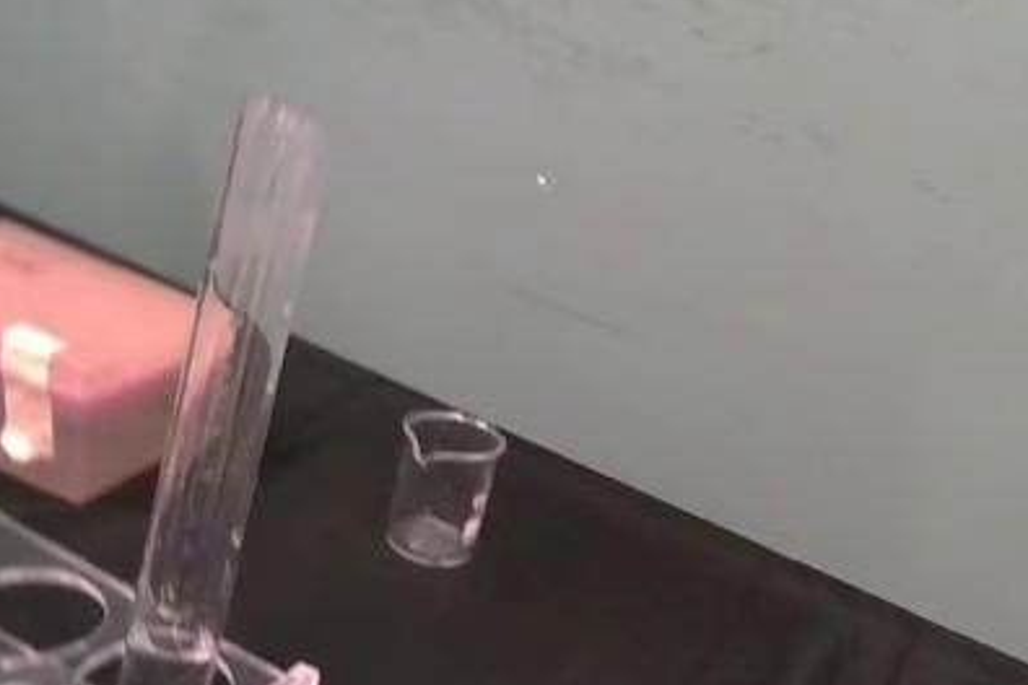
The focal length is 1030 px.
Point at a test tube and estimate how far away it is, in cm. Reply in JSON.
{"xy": [271, 201], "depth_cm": 19.2}
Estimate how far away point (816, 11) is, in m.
0.660
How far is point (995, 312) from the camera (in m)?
0.682
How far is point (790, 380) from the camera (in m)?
0.749
